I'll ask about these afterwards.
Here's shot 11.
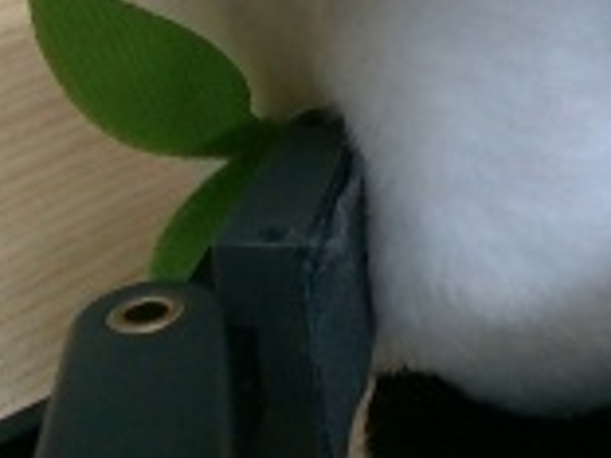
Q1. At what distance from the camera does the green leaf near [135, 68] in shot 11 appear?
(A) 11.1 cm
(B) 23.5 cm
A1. A

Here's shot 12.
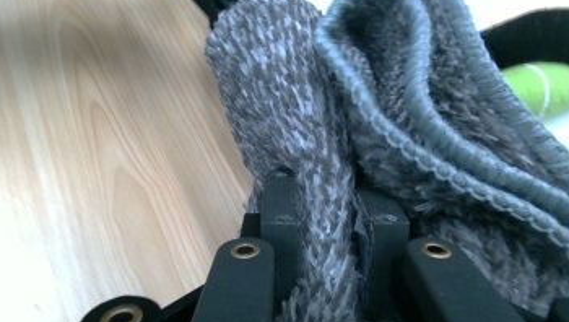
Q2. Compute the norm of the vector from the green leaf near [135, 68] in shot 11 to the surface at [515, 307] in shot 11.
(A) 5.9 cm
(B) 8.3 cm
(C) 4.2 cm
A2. A

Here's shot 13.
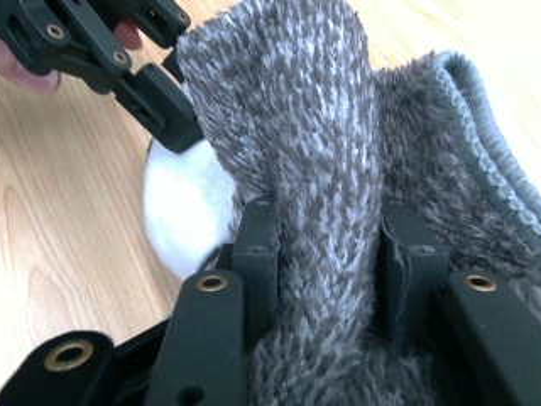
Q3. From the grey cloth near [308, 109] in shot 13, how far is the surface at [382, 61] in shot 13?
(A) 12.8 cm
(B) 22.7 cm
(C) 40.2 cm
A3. B

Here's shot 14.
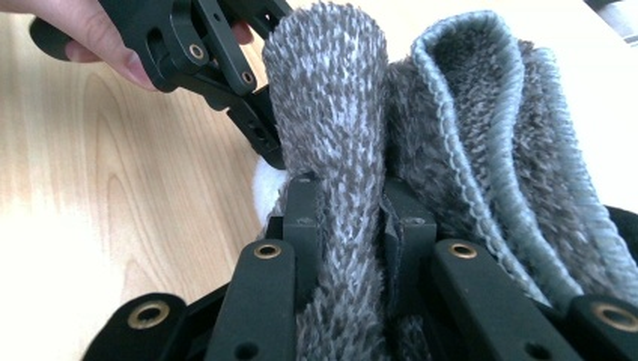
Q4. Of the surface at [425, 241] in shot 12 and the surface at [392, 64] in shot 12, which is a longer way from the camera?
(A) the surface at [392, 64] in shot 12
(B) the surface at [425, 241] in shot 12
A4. A

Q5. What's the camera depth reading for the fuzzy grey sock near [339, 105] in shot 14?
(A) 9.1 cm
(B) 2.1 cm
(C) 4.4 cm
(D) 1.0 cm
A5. A

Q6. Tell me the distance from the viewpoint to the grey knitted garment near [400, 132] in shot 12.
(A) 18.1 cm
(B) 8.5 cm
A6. B

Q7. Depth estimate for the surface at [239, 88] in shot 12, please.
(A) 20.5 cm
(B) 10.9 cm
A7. B

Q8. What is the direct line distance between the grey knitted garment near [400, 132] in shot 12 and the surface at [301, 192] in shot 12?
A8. 2.8 cm

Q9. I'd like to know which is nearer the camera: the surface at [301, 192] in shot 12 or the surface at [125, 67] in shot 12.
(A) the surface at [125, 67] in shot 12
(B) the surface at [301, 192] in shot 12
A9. B

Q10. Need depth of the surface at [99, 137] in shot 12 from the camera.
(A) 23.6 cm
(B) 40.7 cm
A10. A

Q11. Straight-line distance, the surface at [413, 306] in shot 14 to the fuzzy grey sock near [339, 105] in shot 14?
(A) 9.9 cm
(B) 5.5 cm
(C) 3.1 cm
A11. B

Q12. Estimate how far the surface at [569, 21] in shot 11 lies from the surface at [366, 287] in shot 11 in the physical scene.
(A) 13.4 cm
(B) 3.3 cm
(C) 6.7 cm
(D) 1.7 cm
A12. B

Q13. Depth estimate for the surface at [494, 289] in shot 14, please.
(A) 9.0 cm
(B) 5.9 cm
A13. B

